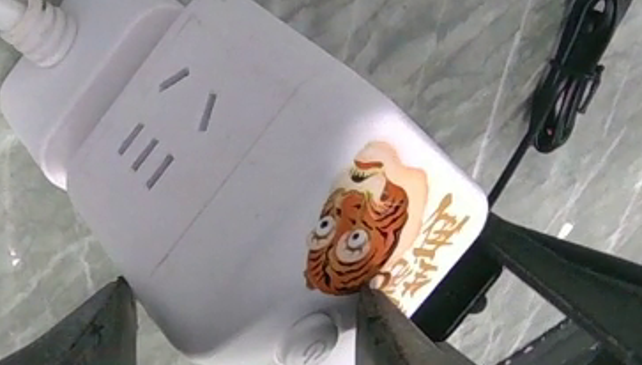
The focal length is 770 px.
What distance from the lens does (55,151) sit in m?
0.159

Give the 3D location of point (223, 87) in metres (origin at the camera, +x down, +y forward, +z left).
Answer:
(-0.017, 0.136, 0.017)

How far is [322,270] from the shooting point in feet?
0.434

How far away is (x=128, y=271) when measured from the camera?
0.443 feet

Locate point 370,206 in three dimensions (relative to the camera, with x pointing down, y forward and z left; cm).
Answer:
(0.4, 13.1, -0.8)

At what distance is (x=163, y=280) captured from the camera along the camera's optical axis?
5.13 inches

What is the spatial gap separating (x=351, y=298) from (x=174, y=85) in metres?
0.051

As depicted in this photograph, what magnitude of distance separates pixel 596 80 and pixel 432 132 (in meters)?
0.081

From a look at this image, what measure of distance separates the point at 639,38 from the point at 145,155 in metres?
0.248

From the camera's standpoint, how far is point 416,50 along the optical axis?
252mm

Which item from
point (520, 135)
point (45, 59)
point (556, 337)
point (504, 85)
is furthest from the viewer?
point (556, 337)

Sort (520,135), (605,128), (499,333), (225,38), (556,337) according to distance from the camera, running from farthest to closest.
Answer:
1. (556,337)
2. (499,333)
3. (605,128)
4. (520,135)
5. (225,38)

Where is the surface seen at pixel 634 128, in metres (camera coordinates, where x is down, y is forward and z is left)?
(-0.024, 0.354, -0.141)

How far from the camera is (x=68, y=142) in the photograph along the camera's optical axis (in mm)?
159

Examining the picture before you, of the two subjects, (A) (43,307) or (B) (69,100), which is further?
(A) (43,307)

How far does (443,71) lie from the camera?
0.265m

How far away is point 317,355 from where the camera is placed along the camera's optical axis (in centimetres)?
14.4

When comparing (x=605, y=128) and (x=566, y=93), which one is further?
(x=605, y=128)

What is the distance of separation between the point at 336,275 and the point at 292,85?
34 mm

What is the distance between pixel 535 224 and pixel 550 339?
3.96 inches

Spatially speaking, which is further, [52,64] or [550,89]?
[550,89]

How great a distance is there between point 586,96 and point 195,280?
0.228 m

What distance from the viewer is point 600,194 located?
1.210 feet
